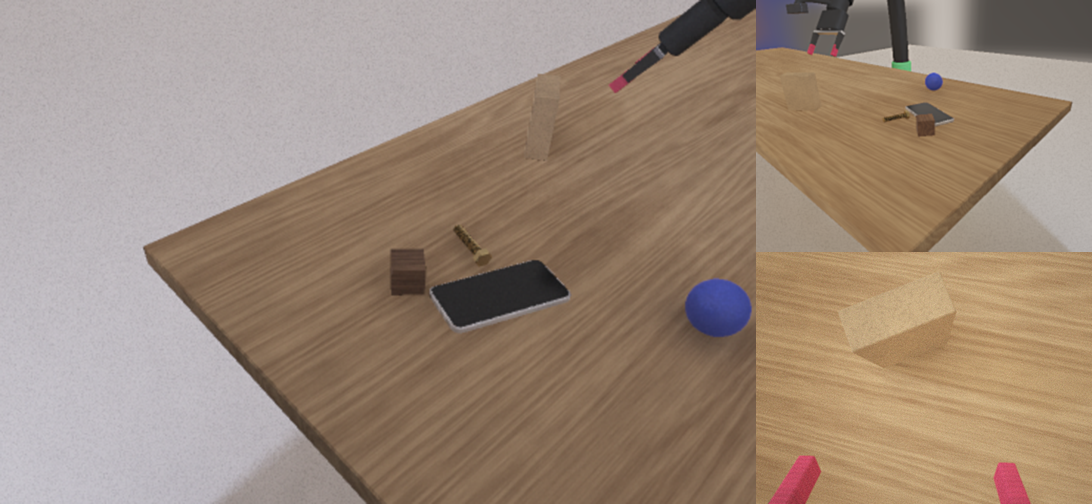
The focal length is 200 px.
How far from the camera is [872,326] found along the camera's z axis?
0.474 ft

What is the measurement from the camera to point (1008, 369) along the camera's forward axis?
0.234 metres

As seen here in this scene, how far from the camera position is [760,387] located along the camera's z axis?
244 mm

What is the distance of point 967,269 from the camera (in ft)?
0.803

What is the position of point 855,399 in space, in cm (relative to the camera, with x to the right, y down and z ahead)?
(-8.1, 2.5, 23.8)

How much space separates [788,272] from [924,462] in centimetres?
28.5

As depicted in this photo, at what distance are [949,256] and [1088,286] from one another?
166 mm

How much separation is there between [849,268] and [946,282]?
0.122m

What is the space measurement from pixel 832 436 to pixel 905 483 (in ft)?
0.328

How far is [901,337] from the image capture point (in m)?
0.152

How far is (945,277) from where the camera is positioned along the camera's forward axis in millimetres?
245

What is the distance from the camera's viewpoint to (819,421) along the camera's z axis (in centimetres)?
23.8

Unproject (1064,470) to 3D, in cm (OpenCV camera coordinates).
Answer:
(15.4, 10.2, 22.3)

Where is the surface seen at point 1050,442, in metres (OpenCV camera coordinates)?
(0.140, 0.072, 0.226)

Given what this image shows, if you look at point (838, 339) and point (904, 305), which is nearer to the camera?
point (904, 305)

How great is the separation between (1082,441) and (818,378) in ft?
1.016

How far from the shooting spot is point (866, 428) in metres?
0.235

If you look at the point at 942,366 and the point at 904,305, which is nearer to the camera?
the point at 904,305

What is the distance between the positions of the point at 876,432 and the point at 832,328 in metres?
0.137

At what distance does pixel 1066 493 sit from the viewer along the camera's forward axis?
221 millimetres
